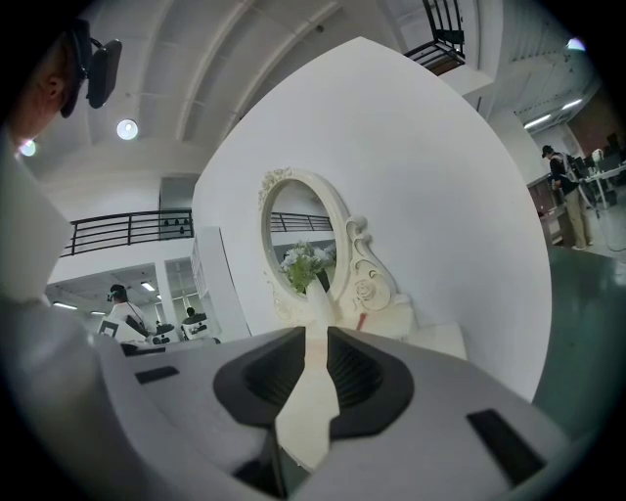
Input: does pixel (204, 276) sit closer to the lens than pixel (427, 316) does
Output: no
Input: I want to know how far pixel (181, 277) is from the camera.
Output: 362.1 centimetres
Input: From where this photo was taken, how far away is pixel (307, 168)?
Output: 57.9 centimetres
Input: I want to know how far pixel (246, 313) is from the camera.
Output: 121.3 centimetres
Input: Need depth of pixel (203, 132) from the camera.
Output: 314.2 centimetres
